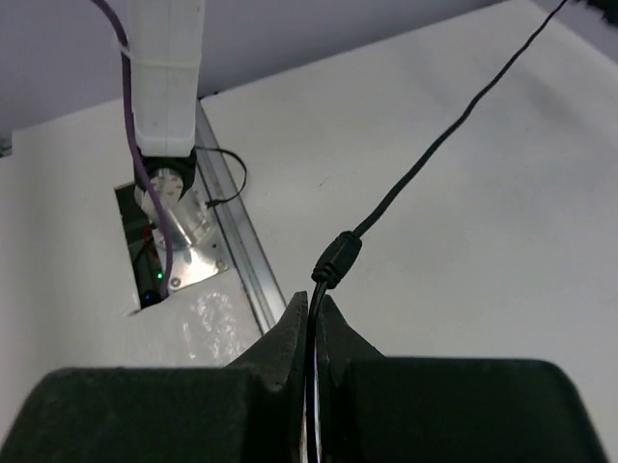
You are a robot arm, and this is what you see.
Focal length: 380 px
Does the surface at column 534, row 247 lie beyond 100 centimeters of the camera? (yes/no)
no
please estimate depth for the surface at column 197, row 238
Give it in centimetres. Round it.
I'd say 50 centimeters.
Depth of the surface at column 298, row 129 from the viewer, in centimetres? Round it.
I'd say 61 centimeters.
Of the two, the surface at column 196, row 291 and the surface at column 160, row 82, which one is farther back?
The surface at column 196, row 291 is deeper.
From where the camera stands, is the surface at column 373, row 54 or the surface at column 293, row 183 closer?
The surface at column 293, row 183.
